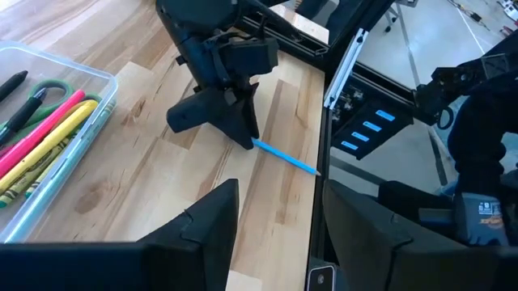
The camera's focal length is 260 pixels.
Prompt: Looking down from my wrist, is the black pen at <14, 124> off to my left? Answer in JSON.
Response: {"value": true}

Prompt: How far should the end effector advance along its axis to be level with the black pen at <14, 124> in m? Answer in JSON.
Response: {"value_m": 0.151}

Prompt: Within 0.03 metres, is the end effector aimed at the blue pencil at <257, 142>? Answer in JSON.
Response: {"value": false}

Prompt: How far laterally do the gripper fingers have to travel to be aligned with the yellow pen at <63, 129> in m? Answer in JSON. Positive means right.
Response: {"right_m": -0.215}

